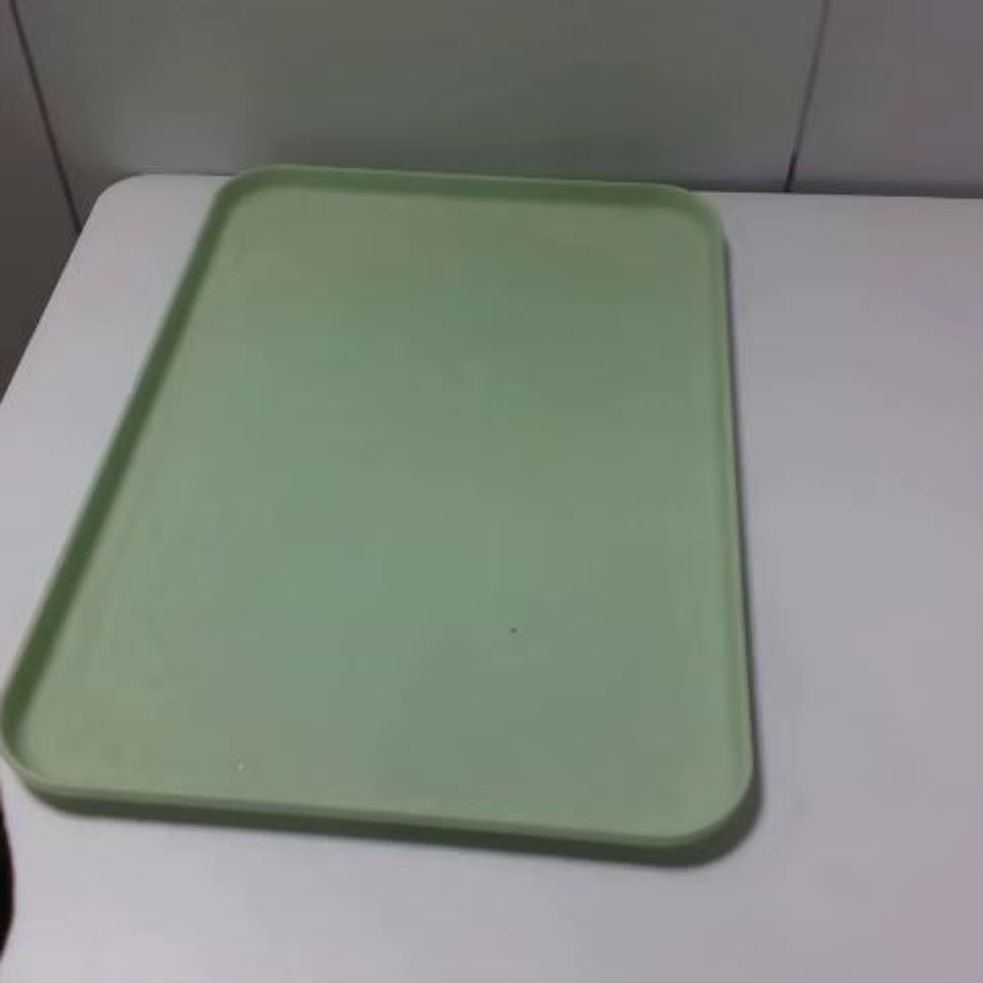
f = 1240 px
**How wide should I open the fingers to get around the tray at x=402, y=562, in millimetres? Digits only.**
270

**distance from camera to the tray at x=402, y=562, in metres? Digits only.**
0.503

